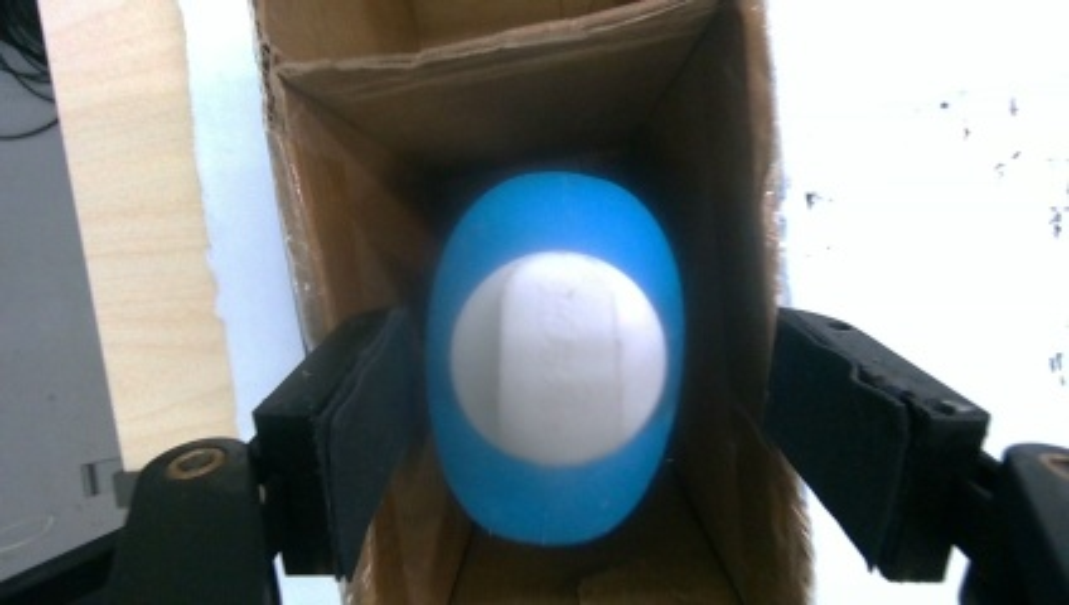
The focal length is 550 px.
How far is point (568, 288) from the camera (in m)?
0.07
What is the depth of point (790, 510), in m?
0.11
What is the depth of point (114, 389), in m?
0.31
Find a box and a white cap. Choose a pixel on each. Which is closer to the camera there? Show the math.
Box: at (434, 94), depth ≈ 12.9 cm
White cap: at (558, 346), depth ≈ 7.5 cm
Comparison: 7.5 < 12.9
Closer to the camera: white cap
